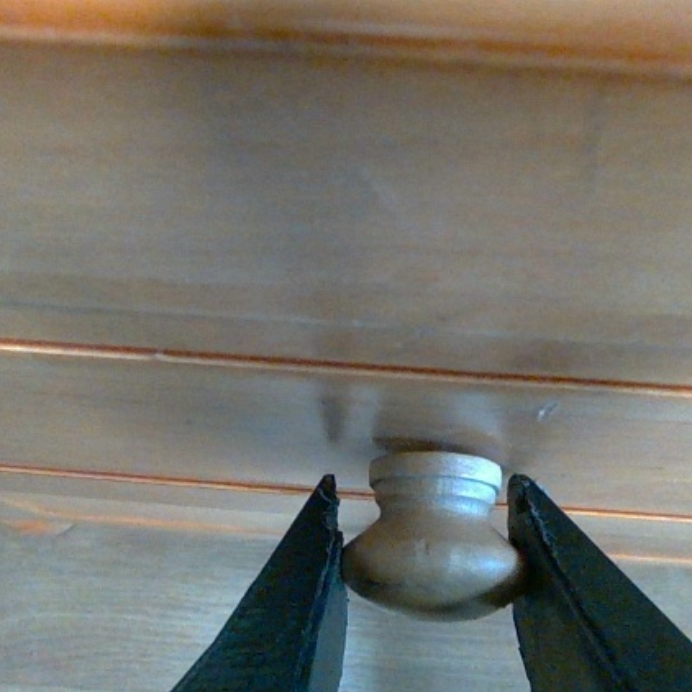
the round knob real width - 19 millimetres
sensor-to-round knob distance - 81 millimetres
